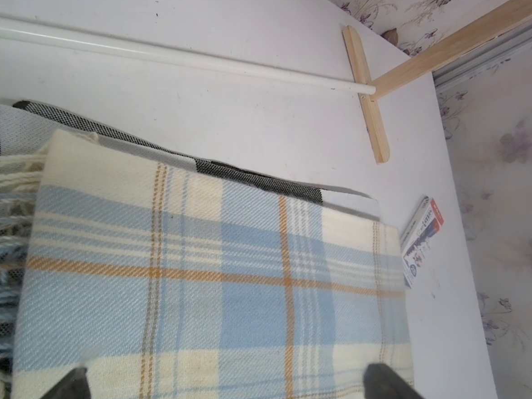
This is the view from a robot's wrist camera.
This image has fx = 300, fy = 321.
Only counting the approach direction, the checkered cloth near (223, 292) is forward of the fingertip plane by 14.0 centimeters.
The sideways correction needed to align the end effector with the checkered cloth near (223, 292) is 0.7 centimeters to the left.
